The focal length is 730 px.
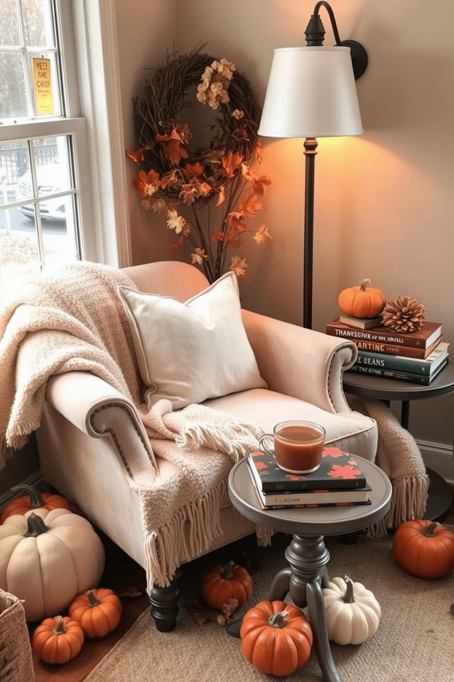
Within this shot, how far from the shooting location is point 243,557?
2279mm

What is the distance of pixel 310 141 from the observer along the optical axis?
2.52 m

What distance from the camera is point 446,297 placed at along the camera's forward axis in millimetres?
2666

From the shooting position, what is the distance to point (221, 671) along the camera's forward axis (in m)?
1.86

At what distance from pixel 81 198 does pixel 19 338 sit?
749mm

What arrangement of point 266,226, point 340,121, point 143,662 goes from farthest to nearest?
point 266,226 → point 340,121 → point 143,662

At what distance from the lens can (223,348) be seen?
236cm

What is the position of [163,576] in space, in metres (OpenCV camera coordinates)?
(-0.17, 0.62, 1.91)

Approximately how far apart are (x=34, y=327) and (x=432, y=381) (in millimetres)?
1266

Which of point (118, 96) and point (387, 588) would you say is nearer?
point (387, 588)

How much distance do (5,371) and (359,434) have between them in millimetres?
1064

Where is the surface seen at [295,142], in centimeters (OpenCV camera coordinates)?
(26, -76, 279)

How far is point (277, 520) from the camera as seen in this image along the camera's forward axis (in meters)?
1.64

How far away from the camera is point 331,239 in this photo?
2830 millimetres

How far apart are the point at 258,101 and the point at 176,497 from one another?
1633 mm

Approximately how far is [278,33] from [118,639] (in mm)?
2147

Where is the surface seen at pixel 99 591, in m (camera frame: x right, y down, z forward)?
(-0.36, 0.70, 2.03)

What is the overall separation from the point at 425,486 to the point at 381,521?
0.61ft

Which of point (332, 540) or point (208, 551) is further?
point (332, 540)

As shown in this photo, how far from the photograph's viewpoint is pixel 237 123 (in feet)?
9.01

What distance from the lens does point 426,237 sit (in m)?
2.64

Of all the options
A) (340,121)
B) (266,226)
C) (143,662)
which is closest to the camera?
(143,662)
